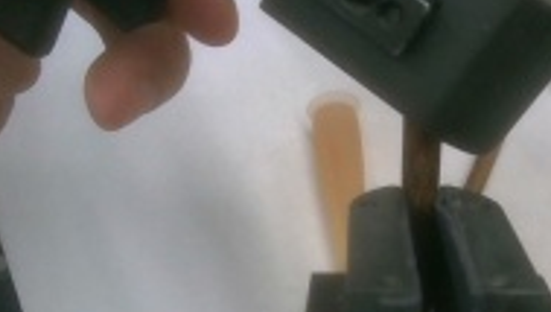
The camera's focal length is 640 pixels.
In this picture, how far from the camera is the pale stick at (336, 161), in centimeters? About 24.5 centimeters
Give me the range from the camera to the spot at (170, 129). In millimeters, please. About 270 millimeters
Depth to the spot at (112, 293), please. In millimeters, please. About 236 millimeters
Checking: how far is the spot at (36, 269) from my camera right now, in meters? About 0.248 meters
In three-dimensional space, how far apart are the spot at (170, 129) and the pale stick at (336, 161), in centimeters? About 7.2 centimeters
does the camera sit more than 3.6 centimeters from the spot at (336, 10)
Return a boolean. True
